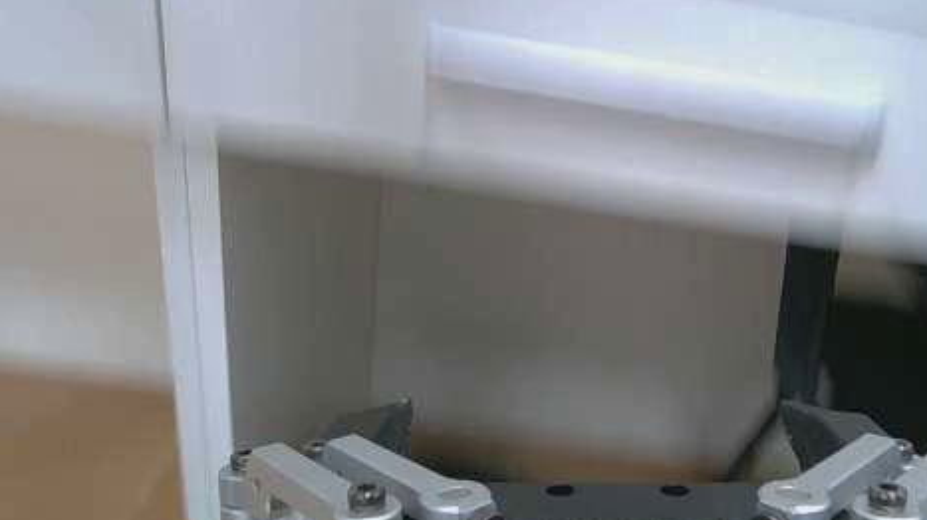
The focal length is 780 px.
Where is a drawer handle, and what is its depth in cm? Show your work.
Pixel: (660, 82)
Opposite edges: (431, 59), (880, 123)
Size in the image = √((880 - 431)² + (123 - 59)²) = 454 px
True size ≈ 21.9 cm
Distance = focal length × true size / size in the image = 780 × 21.9 / 454 = 37.6 cm
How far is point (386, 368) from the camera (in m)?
1.04
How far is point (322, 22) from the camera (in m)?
0.37
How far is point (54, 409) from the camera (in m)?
1.03
